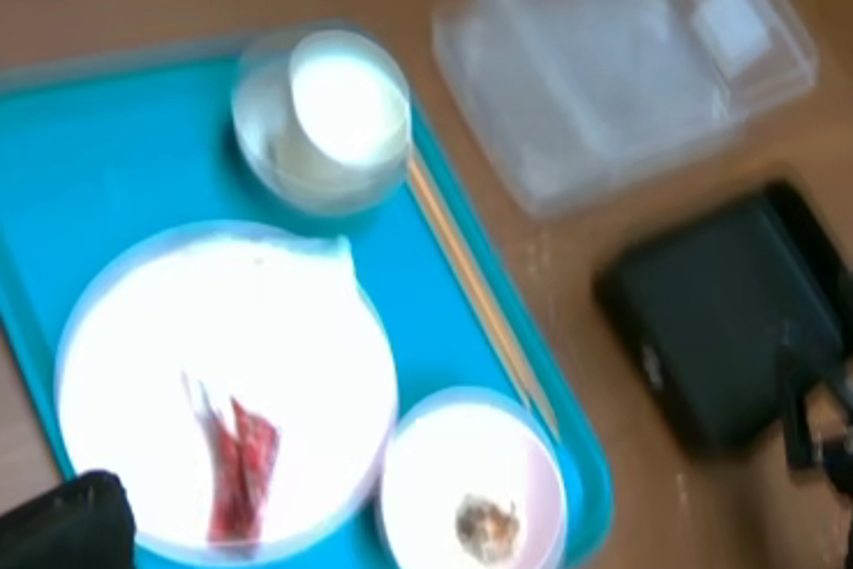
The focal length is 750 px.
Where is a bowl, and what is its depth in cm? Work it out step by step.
Position in the image: (472, 454)
Edges: (380, 506), (567, 506)
Size in pixels = 567 - 380 = 187 px
Actual size: about 11.6 cm
Distance from the camera = focal length * actual size / size in pixels = 750 * 11.6 / 187 = 46.5 cm
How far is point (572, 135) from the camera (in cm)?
63.2
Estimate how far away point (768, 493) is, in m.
0.608
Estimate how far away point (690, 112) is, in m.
0.751
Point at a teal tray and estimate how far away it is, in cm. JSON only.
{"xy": [91, 153], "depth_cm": 46.1}
